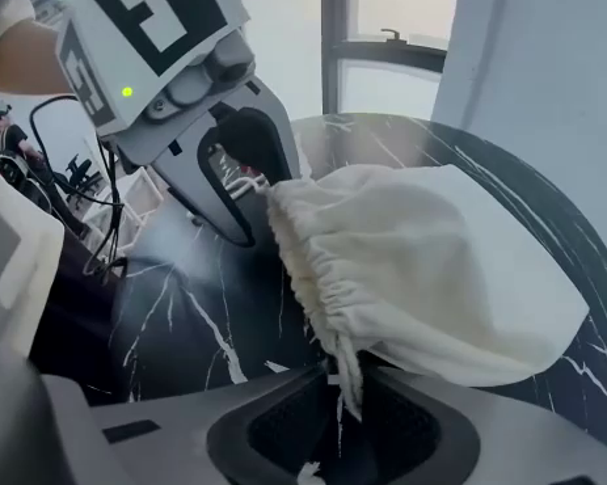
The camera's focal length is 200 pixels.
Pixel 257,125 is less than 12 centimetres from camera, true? No
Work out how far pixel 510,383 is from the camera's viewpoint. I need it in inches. 3.0 inches
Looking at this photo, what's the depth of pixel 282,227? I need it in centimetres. 14.8 centimetres
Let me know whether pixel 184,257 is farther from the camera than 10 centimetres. Yes
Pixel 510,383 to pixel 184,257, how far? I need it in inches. 12.6 inches
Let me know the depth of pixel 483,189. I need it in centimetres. 20.6 centimetres
